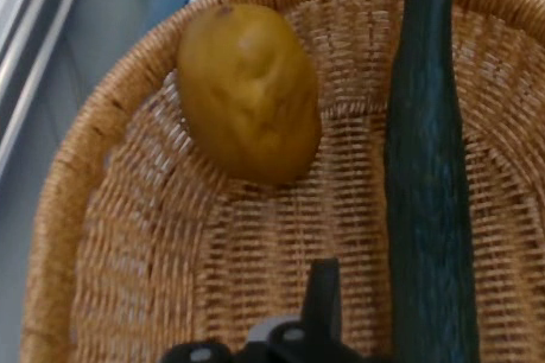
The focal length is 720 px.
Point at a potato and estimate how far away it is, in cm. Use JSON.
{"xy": [248, 93], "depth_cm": 30.7}
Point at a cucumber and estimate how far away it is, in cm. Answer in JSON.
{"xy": [426, 166], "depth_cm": 29.5}
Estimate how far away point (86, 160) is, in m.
0.319
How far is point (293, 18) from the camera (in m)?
0.360
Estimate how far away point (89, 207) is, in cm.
32.2
